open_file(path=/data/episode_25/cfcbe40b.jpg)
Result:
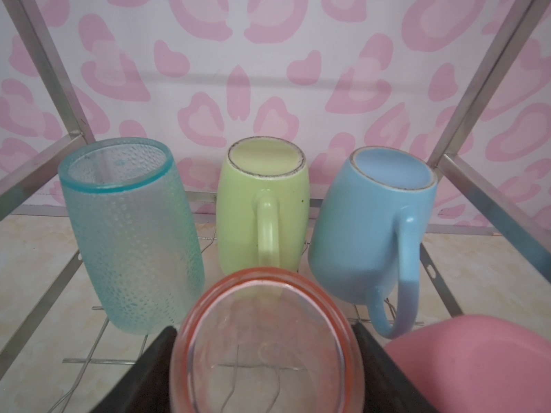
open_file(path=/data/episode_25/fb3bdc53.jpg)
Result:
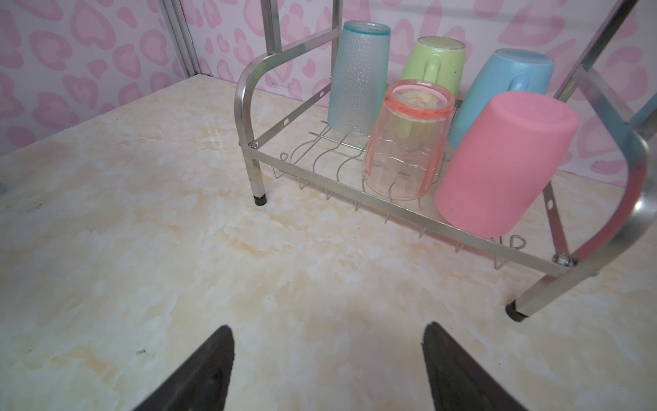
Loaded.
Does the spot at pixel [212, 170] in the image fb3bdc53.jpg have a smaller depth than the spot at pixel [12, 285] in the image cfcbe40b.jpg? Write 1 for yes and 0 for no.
0
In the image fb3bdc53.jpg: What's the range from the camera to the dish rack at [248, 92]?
23.1 cm
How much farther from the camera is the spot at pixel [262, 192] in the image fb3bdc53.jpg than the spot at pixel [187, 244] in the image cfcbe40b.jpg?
14.5 cm
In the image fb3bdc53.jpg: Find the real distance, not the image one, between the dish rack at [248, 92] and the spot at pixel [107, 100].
52.3 cm
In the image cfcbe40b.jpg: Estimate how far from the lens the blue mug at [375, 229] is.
15.8 cm
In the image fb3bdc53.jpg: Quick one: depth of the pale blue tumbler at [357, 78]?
28.4 cm
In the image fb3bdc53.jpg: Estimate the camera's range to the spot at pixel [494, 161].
17.9 cm
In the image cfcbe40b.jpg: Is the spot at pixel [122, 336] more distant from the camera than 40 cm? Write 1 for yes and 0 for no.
0
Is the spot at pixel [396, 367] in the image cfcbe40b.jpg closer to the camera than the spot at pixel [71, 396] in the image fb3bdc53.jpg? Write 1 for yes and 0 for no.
1
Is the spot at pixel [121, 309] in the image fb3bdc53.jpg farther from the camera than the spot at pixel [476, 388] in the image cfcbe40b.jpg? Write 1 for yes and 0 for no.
1
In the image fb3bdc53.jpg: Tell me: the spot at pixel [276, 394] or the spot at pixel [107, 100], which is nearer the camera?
the spot at pixel [276, 394]
